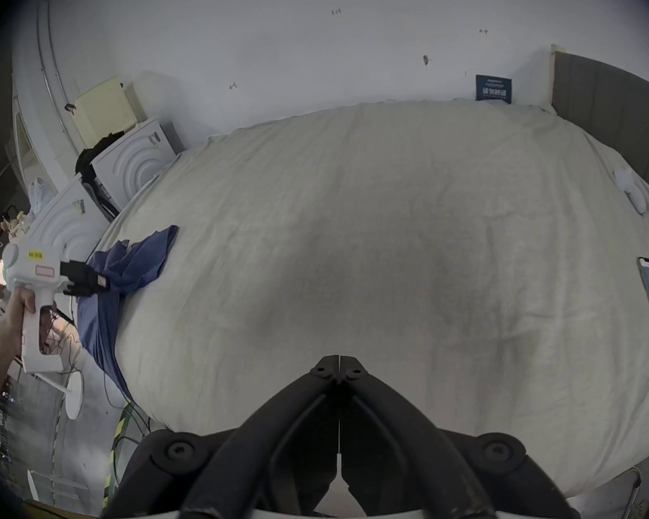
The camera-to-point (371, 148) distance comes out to 0.45m.
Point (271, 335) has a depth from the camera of 0.24m.
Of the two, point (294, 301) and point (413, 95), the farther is point (413, 95).
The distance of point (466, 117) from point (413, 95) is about 0.44m.
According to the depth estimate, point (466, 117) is 0.50m from the camera.
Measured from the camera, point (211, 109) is 1.09m away.
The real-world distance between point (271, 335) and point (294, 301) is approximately 0.05m.
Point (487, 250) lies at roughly 0.22m from the camera.
